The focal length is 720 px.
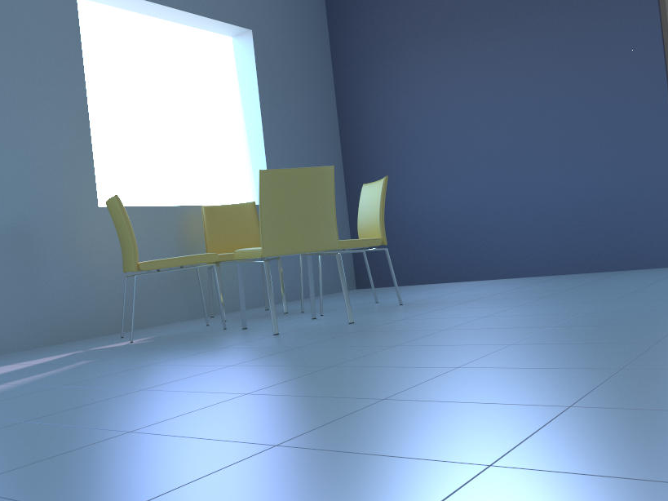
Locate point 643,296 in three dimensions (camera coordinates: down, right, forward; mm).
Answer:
(191, 1284, 3031)

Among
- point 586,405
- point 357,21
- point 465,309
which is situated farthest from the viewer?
point 357,21

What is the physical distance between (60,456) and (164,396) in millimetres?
517

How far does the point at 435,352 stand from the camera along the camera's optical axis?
82.9 inches

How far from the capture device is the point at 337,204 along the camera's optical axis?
5867mm

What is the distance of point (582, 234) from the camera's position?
16.1 feet

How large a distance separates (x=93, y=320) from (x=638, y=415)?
10.7 ft

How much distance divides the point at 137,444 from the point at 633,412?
2.88 ft

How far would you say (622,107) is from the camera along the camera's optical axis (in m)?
4.71

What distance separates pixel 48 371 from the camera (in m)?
2.60

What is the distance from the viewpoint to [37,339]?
3611 mm

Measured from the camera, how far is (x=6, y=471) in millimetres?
1246

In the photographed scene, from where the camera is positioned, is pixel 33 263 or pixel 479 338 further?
pixel 33 263

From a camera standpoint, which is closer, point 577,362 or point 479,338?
point 577,362

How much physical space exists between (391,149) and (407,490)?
16.1 ft

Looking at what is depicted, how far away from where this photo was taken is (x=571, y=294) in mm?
3490

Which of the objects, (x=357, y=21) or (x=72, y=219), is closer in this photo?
(x=72, y=219)

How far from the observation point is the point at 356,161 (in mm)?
5906

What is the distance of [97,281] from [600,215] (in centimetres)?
321

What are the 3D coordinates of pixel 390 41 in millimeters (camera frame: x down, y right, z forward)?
(-1635, 439, 5658)

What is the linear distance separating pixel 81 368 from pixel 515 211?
3.45 meters

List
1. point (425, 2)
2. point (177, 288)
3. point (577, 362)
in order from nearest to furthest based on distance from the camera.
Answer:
point (577, 362) < point (177, 288) < point (425, 2)

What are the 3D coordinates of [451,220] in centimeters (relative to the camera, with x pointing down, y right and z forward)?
(-22, 88, 545)
